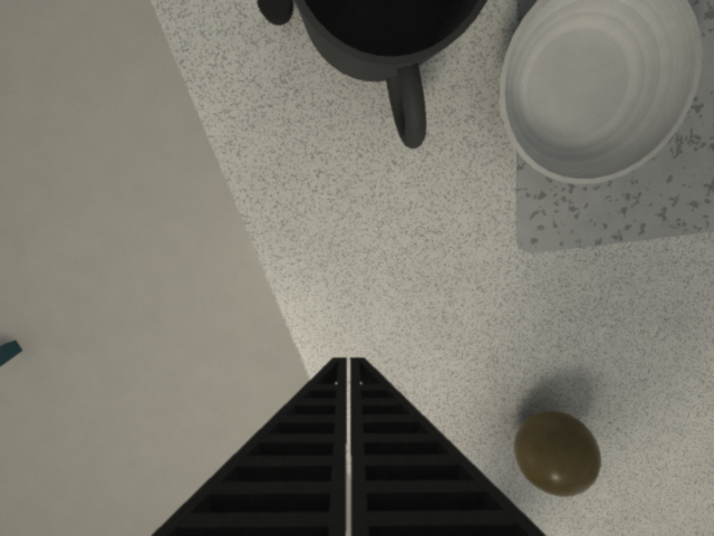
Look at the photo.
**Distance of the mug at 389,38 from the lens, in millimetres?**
244

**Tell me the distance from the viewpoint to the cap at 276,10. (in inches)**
8.9

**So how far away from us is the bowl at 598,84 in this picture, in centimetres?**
25.4

